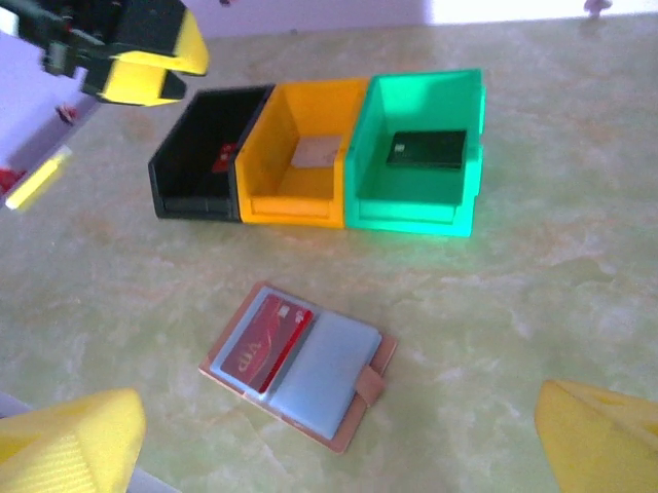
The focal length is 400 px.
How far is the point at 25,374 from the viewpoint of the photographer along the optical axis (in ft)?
1.42

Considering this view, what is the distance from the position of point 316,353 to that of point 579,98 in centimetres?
42.3

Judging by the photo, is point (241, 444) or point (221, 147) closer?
point (241, 444)

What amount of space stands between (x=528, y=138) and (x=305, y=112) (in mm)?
268

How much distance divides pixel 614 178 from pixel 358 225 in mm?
258

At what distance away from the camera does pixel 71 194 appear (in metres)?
0.61

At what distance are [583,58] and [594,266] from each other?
0.32 meters

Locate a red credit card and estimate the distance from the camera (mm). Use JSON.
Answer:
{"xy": [262, 342], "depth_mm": 371}

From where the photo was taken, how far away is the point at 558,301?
337 mm

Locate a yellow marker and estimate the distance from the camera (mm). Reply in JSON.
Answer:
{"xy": [39, 177], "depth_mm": 651}

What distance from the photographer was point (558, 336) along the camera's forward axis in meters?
0.32

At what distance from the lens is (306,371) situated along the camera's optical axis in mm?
342

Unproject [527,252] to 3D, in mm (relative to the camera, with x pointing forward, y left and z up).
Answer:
(369, -182, -4)

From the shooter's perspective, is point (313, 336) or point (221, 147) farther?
point (221, 147)

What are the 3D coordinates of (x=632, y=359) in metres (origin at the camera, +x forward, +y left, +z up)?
(0.297, -0.226, -0.085)

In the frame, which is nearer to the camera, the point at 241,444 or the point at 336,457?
the point at 336,457

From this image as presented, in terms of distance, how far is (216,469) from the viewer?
0.33 metres

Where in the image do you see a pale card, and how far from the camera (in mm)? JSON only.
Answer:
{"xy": [317, 152], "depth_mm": 516}

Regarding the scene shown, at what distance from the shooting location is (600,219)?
37.0 cm

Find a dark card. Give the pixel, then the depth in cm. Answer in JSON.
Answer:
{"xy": [428, 149], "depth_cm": 46.6}

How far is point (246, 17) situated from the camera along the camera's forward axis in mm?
758
